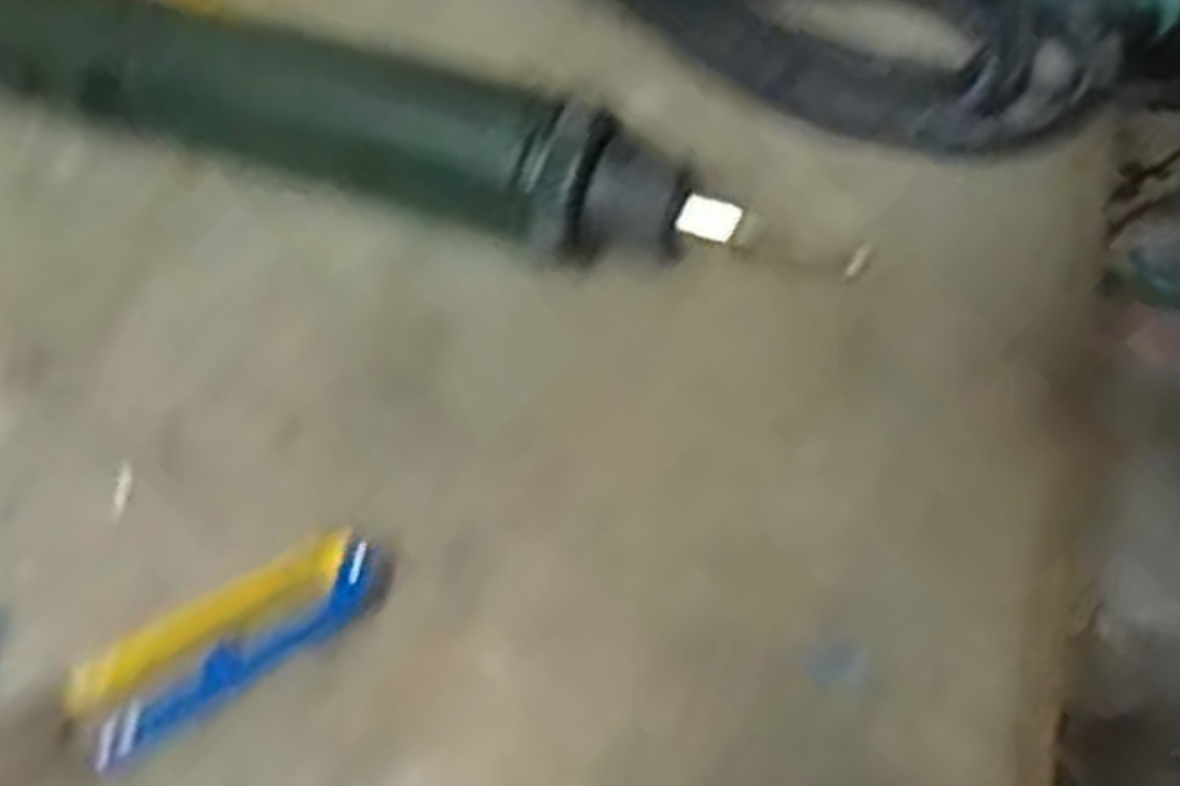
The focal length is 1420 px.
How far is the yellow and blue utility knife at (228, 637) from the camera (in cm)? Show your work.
Edges: (84, 730), (379, 544)
Real span across the view ≈ 7.4 cm
Span in the image = √((379 − 84)² + (730 − 544)²) = 349 px
Distance from the camera = focal length × real span / span in the image = 1420 × 7.4 / 349 = 30.1 cm
